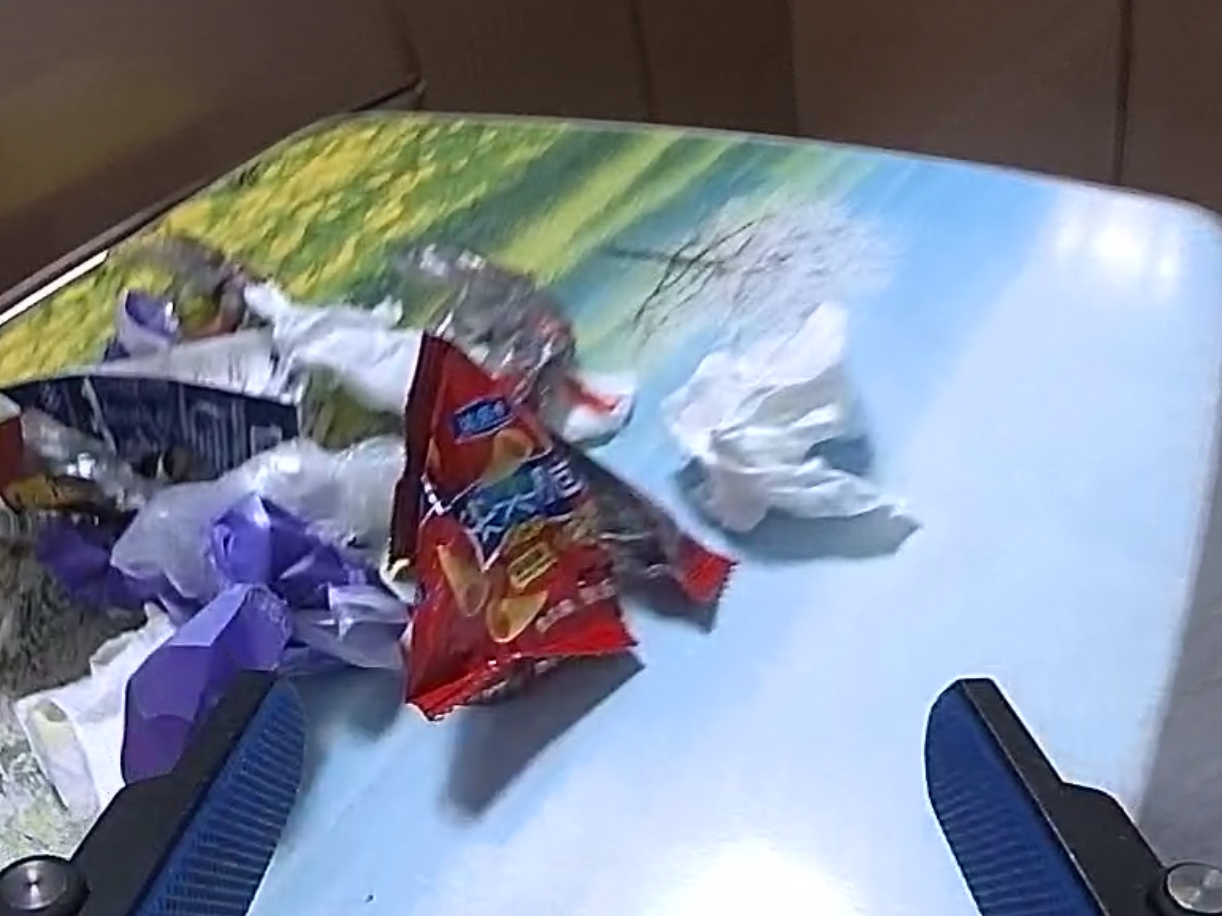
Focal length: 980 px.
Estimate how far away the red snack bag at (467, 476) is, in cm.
23.0
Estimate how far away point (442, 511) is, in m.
0.227
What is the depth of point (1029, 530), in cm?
25.6
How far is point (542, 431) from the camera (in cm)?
23.8
